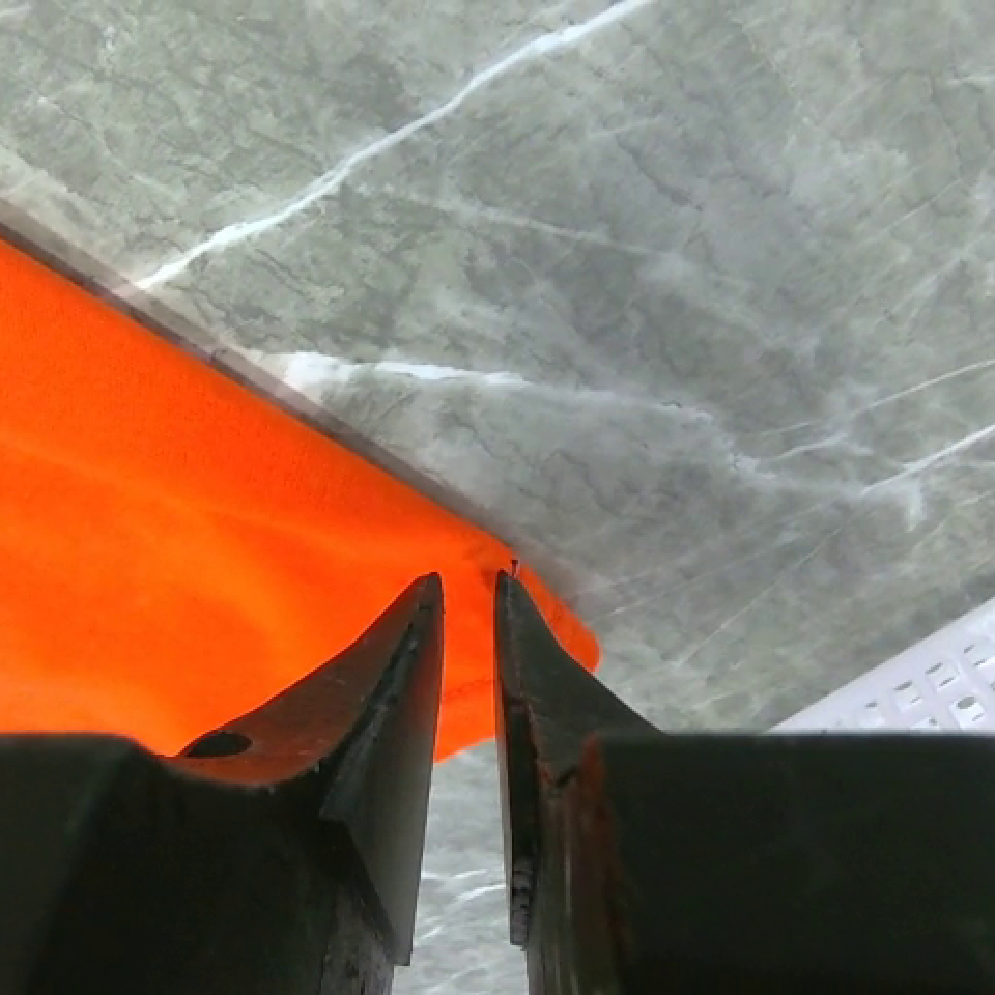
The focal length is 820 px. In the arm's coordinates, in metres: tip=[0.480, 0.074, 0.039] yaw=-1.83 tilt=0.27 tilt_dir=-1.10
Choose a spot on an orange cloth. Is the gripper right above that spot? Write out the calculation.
Orange cloth: pixel (75, 533)
Spot straight below the gripper: (450, 522)
Gap right in the image ≈ -0.068 m
Gap up in the image ≈ 0.011 m
Image right, in the arm's axes = (cos(yaw), sin(yaw)) = (cos(-1.83), sin(-1.83)) = (-0.256, -0.967)
Image up, in the arm's axes = (-sin(yaw), cos(yaw)) = (0.967, -0.256)
Move = gap right × image right + gap up × image up = -0.068 × (-0.256, -0.967) + 0.011 × (0.967, -0.256) = (0.028, 0.063) m
Goal = tip + move = (0.480, 0.074) + (0.028, 0.063) = (0.508, 0.137) m
Length of the move = √(0.028² + 0.063²) = 0.069 m
Lined up (within 0.02 m)? 0.069 ≥ 0.02, so no
